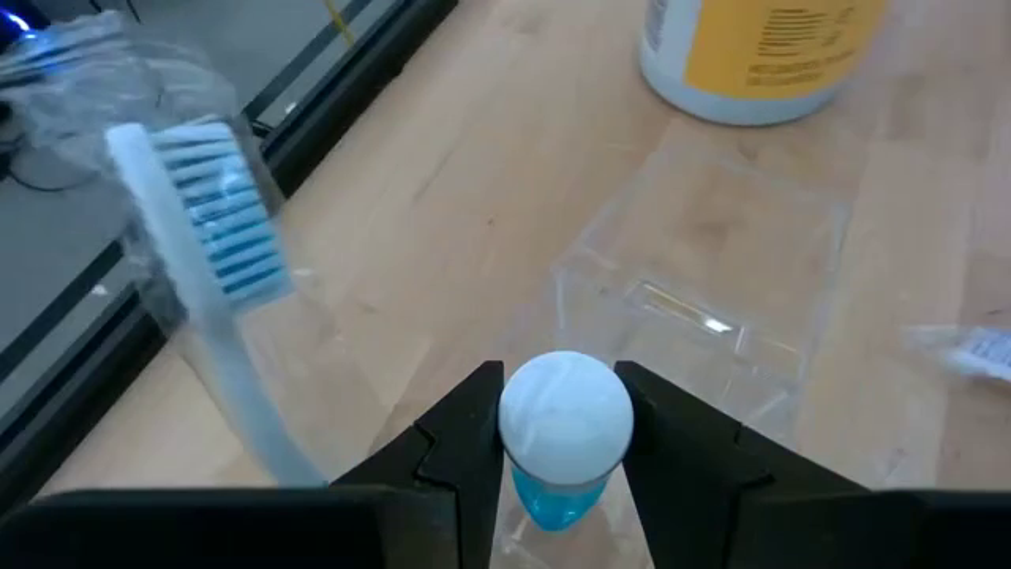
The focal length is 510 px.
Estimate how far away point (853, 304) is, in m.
0.206
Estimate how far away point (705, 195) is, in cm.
23.8
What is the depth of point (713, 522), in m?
0.064
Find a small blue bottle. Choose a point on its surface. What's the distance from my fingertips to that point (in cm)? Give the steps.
Where the fingertips would meet: at (557, 379), depth ≈ 11.0 cm
Small blue bottle: at (563, 403), depth ≈ 8.6 cm
Forward = object depth - fingertip depth = 8.6 - 11.0 = -2.4 cm
Right of the fingertips ≈ -0.1 cm
Down from the fingertips ≈ 0.0 cm
Straight-line distance = √(forward² + right² + down²) = √((-2.4)² + (-0.1)² + 0.0²) = 2.4 cm
